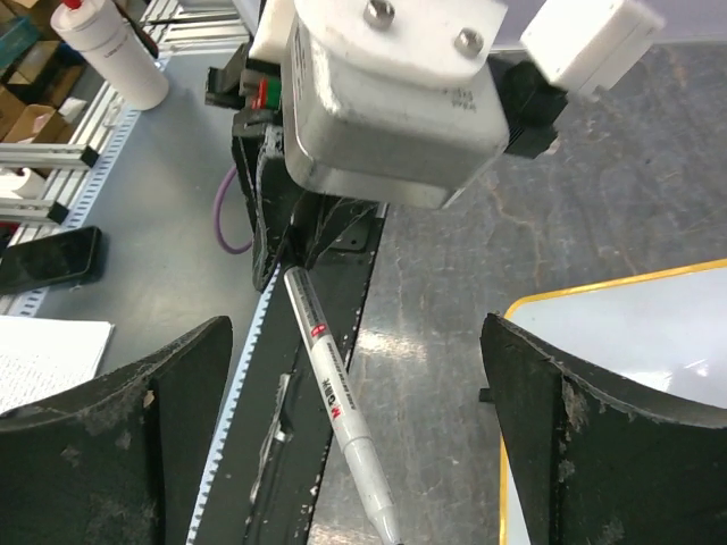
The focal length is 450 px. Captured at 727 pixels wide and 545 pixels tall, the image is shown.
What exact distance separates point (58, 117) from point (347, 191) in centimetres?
256.4

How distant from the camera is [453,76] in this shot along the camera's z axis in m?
0.082

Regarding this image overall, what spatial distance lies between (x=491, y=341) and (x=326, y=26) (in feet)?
0.323

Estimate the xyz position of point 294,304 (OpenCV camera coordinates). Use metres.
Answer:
(-0.027, 0.013, 0.181)

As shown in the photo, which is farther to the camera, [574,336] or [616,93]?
[616,93]

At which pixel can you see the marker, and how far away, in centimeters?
(335, 409), 14.8 centimeters

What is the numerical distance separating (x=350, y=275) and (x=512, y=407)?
0.416 meters

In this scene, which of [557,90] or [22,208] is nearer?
[557,90]

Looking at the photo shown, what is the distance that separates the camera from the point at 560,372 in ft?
0.312

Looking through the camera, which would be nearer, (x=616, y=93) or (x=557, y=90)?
(x=557, y=90)

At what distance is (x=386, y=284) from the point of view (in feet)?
1.686

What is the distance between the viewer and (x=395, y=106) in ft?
0.258

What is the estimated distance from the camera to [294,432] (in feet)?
1.532

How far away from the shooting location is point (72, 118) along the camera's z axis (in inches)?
85.28

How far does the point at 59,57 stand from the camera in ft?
7.510

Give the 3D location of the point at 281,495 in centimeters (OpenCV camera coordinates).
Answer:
(-8.1, 22.4, 44.4)

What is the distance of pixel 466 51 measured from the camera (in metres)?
0.084
